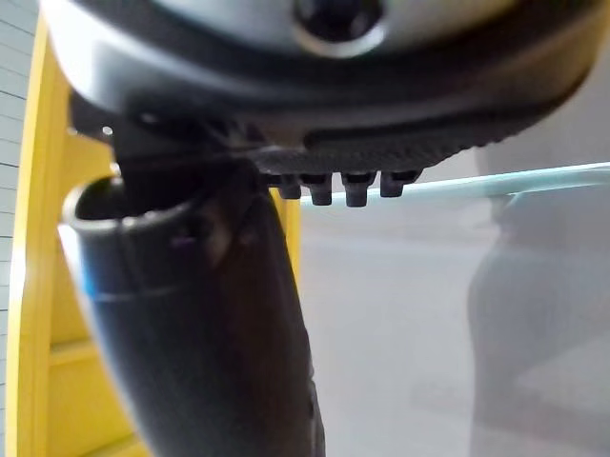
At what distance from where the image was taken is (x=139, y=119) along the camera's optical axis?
5.6cm

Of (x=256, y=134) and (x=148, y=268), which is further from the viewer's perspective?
(x=256, y=134)

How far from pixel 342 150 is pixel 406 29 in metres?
0.030

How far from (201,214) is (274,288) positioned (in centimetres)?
2.4

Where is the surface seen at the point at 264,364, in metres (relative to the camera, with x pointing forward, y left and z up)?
(0.064, 0.010, -0.029)

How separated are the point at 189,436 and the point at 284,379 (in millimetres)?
23

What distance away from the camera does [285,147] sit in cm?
6.9

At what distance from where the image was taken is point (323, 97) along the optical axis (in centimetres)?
5.8

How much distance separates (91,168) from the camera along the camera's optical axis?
196 millimetres

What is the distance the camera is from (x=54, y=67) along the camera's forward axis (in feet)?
0.582

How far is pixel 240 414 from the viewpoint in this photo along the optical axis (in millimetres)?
62

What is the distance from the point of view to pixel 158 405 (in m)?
0.058

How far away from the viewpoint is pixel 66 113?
0.572ft

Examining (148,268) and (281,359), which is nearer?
(148,268)

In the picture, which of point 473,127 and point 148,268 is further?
point 473,127

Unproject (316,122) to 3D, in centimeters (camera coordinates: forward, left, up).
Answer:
(6.2, -0.1, 2.4)

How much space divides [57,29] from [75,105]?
0.015 metres

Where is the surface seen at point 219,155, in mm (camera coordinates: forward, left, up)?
(63, 20, 17)

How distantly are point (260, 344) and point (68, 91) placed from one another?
0.720ft

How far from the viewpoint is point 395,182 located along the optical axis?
156 millimetres

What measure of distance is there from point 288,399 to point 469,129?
7.8cm
